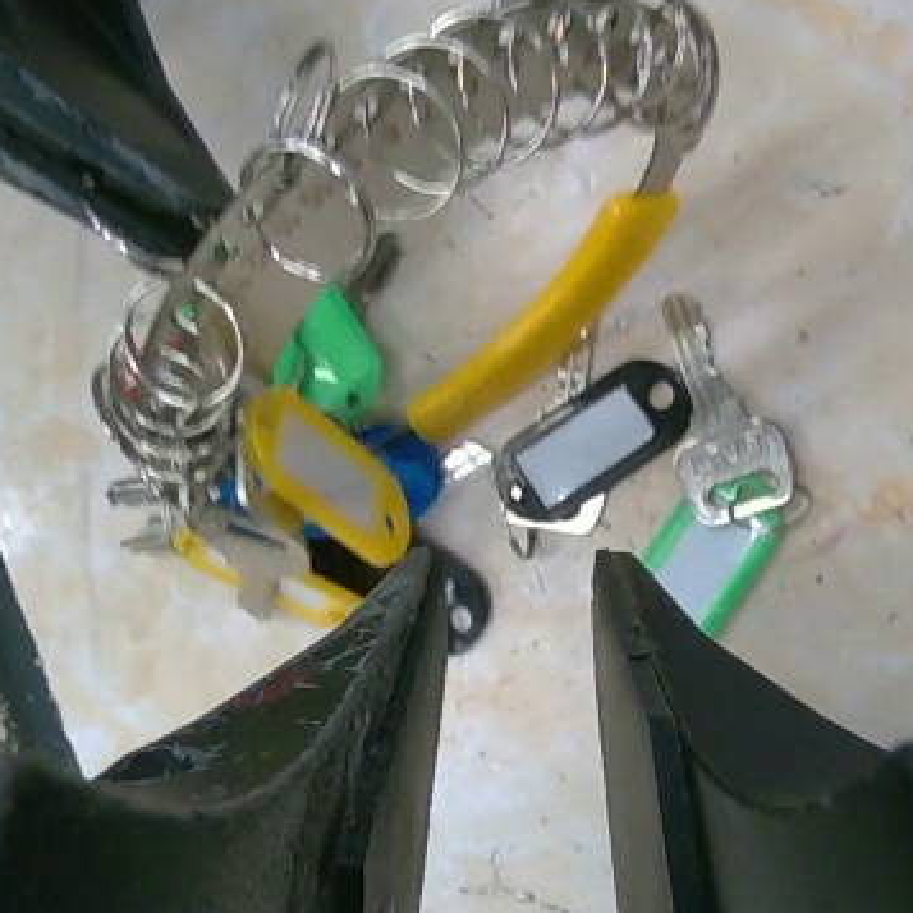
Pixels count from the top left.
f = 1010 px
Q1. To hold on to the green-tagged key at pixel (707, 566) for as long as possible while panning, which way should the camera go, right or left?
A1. right

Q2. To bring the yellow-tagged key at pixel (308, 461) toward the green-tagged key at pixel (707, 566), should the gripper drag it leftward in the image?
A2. no

